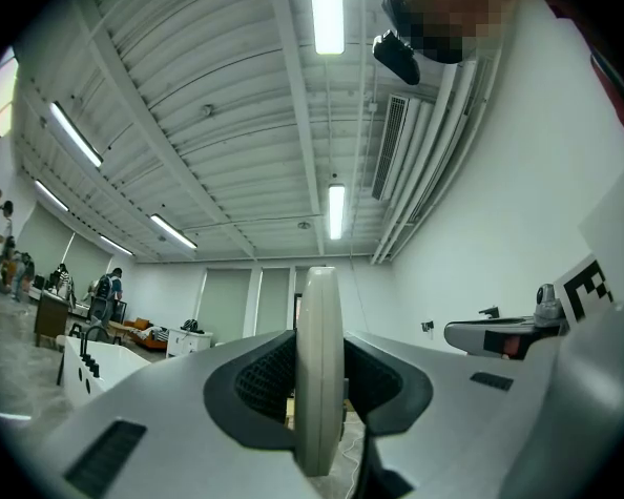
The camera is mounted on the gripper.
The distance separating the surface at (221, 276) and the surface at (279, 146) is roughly thirteen feet.
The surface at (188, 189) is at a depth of seven feet.
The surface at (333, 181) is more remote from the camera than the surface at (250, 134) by two feet.
